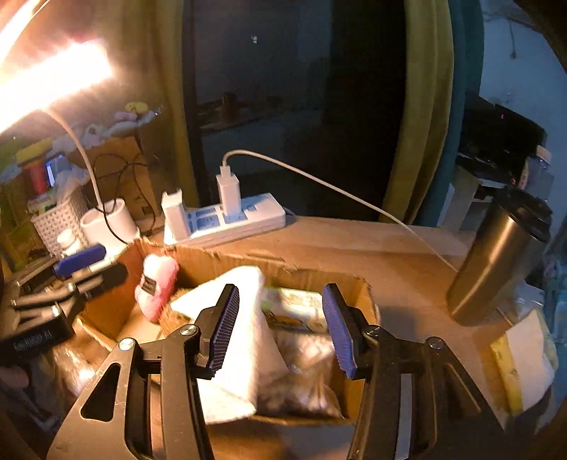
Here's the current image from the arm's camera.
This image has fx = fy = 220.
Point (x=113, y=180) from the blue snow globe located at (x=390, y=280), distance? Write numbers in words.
Not in this picture
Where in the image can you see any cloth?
(x=245, y=340)
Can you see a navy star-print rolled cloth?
No
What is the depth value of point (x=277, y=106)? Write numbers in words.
Fifty-seven centimetres
